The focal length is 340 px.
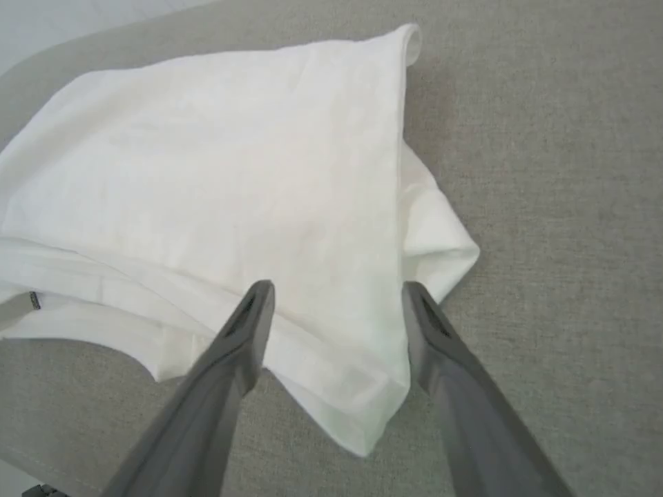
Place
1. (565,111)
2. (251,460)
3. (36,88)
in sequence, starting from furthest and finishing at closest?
(36,88) > (565,111) > (251,460)

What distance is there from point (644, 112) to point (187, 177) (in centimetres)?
24.5

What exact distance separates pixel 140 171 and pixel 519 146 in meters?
0.22

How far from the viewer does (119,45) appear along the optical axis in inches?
15.89

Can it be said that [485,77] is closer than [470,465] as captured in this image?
No

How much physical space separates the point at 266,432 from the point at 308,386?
33 millimetres

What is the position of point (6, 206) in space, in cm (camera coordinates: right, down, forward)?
(-23.7, -3.1, 24.4)

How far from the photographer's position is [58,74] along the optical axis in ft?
1.36

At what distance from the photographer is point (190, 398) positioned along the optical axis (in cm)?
6.8

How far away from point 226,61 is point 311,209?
146 mm

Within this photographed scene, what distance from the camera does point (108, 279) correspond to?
0.20 meters

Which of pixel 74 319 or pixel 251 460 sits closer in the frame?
pixel 251 460

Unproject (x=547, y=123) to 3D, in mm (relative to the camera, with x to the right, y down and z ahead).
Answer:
(113, -65, 173)

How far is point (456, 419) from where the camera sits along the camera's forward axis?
0.223 feet

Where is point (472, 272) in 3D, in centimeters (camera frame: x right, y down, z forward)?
(6.2, 1.1, 15.0)

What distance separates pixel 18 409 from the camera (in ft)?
0.65

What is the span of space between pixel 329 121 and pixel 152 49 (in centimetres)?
29.9

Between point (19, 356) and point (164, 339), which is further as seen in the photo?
point (19, 356)

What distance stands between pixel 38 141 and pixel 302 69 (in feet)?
0.66

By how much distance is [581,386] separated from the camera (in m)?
0.12

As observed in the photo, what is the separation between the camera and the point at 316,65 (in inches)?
7.89

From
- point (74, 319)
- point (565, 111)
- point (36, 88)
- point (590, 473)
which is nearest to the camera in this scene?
point (590, 473)

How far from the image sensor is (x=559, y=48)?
0.648 ft
